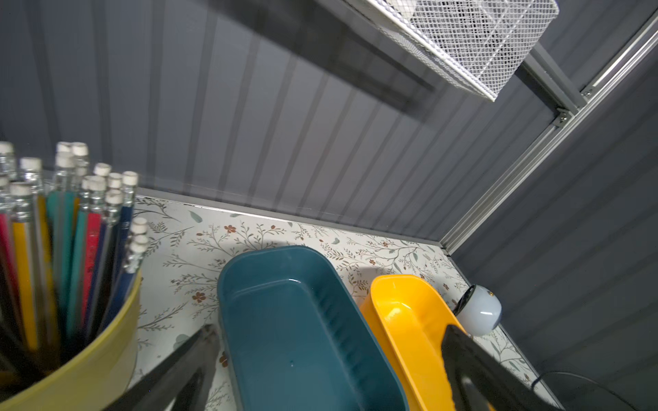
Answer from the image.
how should the end effector move to reach the yellow box near [87, 383], relative to itself
(in cm) Return JSON. Use signs: + is right and down and forward. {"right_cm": -12.3, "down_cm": 4.1, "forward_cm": 0.4}
